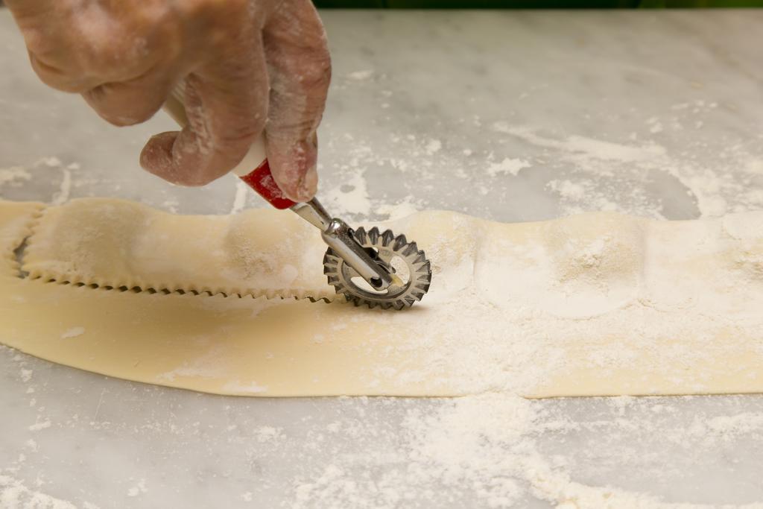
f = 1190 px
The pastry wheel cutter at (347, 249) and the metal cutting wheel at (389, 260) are 1 inch apart.
